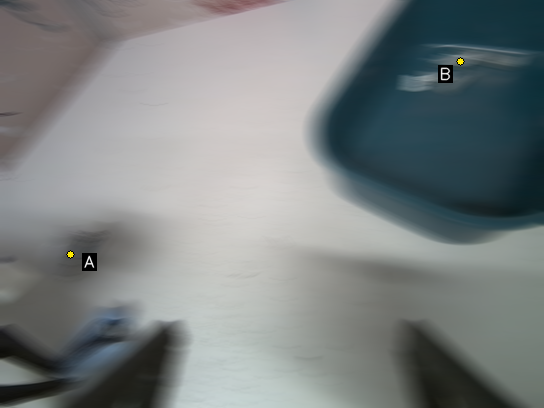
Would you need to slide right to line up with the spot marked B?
Yes.
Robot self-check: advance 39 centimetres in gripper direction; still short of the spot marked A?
No.
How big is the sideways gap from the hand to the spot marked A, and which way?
Left by 25.9 centimetres.
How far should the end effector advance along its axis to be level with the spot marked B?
22.7 centimetres.
